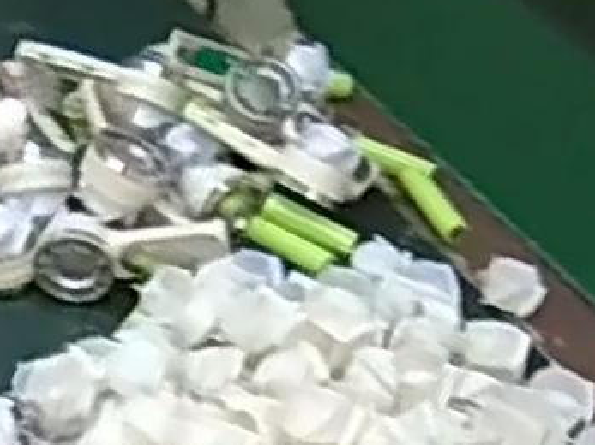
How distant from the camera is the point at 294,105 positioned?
685 mm

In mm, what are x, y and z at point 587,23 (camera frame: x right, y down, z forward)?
(209, -144, 936)

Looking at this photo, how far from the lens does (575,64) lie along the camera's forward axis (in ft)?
3.093

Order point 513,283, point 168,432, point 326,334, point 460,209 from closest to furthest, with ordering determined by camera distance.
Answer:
point 168,432 < point 326,334 < point 513,283 < point 460,209

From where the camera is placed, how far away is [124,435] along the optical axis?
48.2 cm

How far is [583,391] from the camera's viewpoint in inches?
22.60

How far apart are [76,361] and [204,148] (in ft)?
0.589

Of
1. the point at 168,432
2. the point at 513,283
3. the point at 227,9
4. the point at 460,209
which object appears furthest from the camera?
the point at 227,9

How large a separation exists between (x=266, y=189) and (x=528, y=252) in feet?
0.474

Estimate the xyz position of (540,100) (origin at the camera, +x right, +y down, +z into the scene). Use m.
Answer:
(0.180, -0.090, 0.959)

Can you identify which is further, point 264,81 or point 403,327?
point 264,81

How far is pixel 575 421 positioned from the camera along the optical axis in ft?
1.841

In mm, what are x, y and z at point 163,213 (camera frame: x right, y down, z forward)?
(-66, -5, 646)

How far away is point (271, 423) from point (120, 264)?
173 millimetres

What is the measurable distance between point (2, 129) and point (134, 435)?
26.0cm

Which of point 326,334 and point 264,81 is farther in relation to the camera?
point 264,81

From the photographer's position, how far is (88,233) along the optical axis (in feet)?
2.034

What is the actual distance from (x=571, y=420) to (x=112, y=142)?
252 millimetres

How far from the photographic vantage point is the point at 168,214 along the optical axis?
2.117ft

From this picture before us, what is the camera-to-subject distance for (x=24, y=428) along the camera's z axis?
0.536 metres

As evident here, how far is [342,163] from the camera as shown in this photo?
25.57 inches

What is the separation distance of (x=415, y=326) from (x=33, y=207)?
20.2 cm

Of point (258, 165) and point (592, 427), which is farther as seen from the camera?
point (258, 165)
